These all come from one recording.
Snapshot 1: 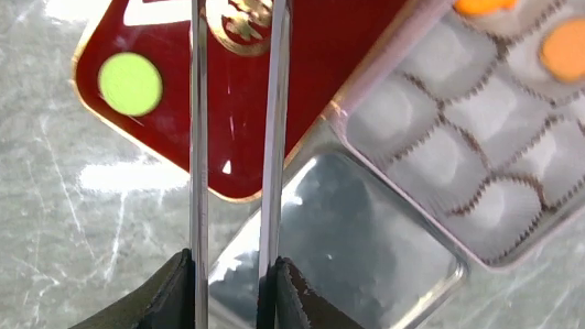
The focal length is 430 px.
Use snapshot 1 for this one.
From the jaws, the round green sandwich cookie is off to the left as seen in the photo.
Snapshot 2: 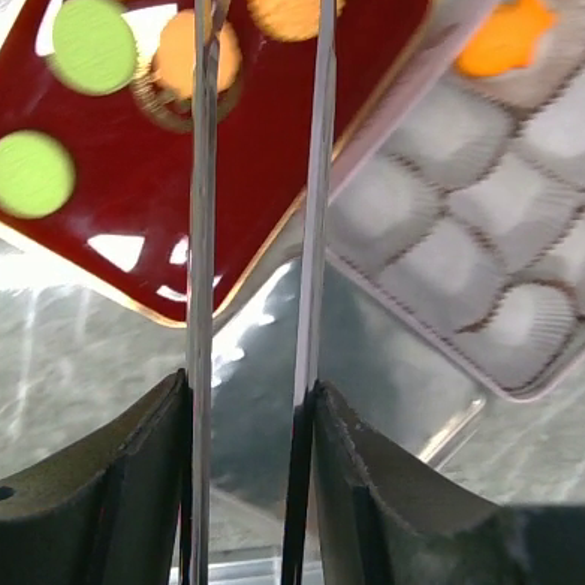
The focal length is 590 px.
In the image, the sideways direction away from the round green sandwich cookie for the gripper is right.
